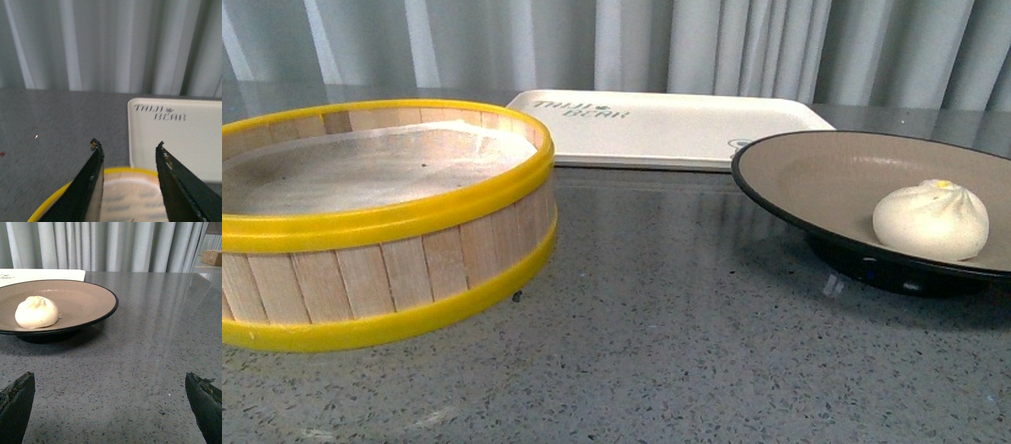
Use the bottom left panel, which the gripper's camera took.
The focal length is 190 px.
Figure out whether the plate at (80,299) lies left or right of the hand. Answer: left
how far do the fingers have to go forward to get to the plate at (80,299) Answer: 24.8 cm
